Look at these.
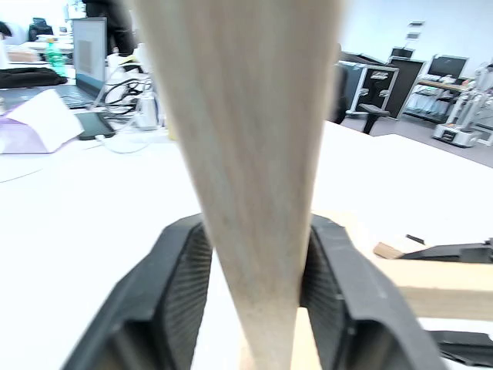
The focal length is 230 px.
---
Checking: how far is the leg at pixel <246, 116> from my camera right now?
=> 4.2cm
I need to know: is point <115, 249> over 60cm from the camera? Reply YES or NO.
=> NO
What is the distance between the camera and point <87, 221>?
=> 29.2cm
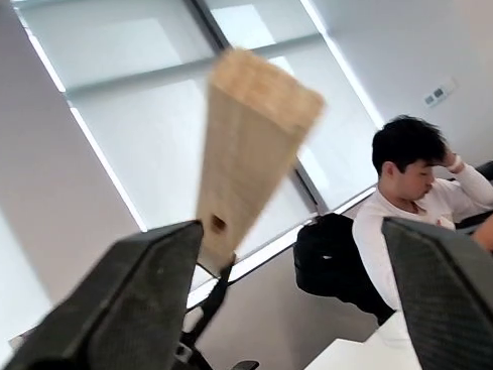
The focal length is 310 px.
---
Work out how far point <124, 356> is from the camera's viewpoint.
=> 6.2cm
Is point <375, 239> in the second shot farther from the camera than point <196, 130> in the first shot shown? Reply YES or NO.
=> YES
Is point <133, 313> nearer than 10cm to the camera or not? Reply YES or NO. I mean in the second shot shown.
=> YES
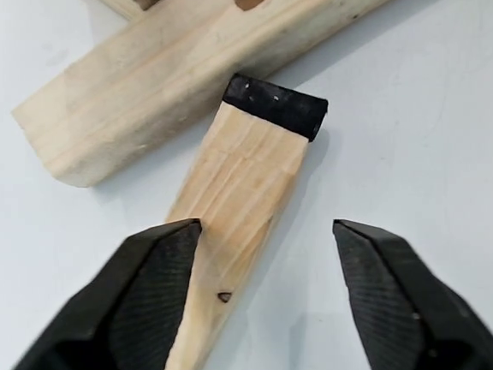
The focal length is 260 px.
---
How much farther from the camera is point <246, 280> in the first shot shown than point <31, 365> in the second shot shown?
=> 2.1cm
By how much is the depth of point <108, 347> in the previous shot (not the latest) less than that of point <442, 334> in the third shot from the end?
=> 9.6cm
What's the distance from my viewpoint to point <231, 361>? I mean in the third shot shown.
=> 10.6cm
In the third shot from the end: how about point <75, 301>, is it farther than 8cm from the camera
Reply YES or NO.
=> YES
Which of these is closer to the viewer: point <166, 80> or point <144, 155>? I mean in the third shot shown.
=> point <166, 80>
